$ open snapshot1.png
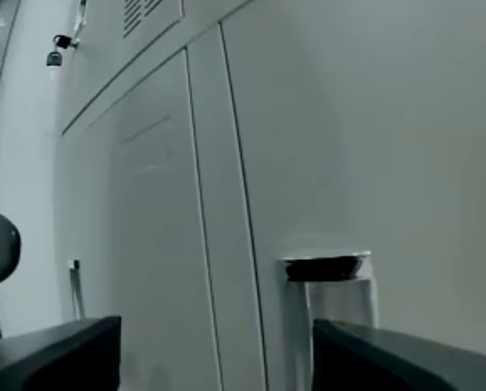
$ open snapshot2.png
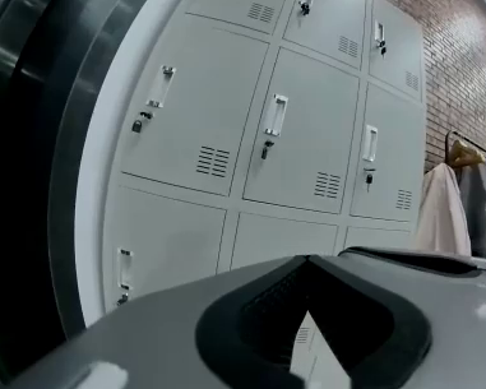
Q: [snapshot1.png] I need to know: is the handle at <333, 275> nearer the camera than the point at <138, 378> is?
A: Yes
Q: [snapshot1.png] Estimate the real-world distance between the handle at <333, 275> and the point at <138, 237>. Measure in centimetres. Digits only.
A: 14.1
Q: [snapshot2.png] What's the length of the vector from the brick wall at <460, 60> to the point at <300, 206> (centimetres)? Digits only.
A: 230.9
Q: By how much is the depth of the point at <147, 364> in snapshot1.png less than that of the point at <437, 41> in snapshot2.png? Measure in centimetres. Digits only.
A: 59.8
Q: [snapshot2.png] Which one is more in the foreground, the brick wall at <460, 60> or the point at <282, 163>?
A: point at <282, 163>
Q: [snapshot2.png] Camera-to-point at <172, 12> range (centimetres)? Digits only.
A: 40.6
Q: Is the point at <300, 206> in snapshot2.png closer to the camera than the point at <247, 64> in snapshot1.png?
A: No
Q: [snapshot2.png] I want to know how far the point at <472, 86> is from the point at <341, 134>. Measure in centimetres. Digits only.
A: 212.1
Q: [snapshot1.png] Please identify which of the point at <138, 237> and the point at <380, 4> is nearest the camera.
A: point at <380, 4>
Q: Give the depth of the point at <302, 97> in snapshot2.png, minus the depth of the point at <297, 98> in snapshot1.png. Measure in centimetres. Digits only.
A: 32.0
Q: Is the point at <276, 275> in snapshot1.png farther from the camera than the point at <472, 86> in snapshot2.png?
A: No
